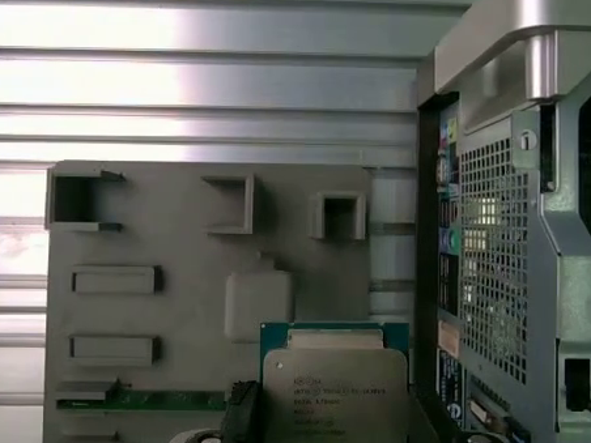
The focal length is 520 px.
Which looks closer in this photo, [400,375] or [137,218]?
[400,375]

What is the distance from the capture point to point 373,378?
0.153 metres

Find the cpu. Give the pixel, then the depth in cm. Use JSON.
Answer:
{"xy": [335, 414], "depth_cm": 15.3}

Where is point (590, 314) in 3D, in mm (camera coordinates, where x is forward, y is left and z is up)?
(196, -112, -35)

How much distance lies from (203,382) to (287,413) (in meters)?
0.218

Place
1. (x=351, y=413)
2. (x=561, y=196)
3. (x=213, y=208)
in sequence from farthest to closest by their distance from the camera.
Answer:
(x=213, y=208), (x=561, y=196), (x=351, y=413)

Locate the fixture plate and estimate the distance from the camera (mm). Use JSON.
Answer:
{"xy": [148, 231], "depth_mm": 355}

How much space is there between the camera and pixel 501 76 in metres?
0.254

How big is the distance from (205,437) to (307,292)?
245 millimetres

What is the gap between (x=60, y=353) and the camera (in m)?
0.353

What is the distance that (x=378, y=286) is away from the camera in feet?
1.199

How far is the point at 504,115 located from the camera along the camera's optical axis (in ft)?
0.807

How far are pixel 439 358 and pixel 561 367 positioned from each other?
15.5 centimetres

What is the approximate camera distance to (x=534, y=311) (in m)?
0.215

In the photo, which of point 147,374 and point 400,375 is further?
point 147,374

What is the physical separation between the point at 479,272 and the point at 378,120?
0.451 feet

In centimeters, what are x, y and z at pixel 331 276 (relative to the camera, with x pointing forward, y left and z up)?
(35.9, -2.5, -3.7)

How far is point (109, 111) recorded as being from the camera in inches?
14.20

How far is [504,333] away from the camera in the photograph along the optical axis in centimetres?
24.5
